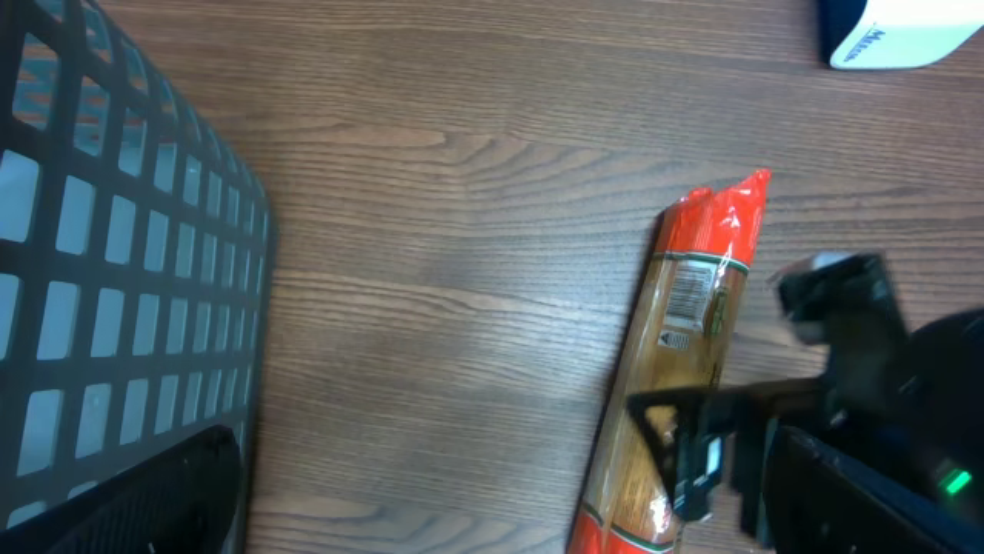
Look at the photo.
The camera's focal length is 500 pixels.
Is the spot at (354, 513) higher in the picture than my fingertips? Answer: no
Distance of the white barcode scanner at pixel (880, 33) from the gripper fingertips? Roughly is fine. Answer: 0.43 m
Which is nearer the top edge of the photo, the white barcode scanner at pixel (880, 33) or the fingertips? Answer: the white barcode scanner at pixel (880, 33)
